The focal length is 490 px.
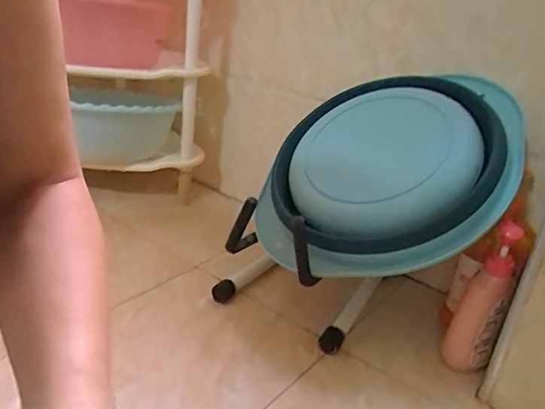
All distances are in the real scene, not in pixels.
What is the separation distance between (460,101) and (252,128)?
0.50 meters

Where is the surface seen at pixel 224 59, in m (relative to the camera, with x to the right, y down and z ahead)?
(-0.106, -0.320, 1.092)

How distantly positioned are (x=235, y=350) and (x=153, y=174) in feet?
1.78

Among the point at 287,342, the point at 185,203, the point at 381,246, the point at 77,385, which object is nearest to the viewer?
the point at 77,385

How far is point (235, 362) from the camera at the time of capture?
2.257 ft

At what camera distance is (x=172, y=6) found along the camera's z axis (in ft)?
3.13

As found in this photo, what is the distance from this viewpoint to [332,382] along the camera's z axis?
67.3 cm

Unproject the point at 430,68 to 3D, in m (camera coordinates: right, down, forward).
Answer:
(0.263, -0.228, 0.825)

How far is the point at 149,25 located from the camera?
98.6cm

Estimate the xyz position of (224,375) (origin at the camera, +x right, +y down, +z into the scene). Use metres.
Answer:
(-0.064, 0.230, 0.662)

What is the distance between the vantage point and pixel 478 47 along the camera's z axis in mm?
750

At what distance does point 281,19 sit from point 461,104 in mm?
429

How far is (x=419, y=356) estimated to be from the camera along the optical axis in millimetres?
759

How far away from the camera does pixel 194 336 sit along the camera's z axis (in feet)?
2.43

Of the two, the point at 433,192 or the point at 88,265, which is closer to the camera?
the point at 88,265

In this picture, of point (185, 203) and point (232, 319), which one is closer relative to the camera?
point (232, 319)

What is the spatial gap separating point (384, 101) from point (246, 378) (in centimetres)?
46.4

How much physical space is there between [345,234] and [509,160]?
231 mm

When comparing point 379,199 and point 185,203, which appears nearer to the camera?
point 379,199

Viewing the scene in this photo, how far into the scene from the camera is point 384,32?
83.7 cm

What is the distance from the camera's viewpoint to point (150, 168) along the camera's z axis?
1108 mm

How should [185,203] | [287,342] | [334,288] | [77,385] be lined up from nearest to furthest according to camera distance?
[77,385], [287,342], [334,288], [185,203]

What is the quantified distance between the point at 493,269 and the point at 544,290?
9.9cm
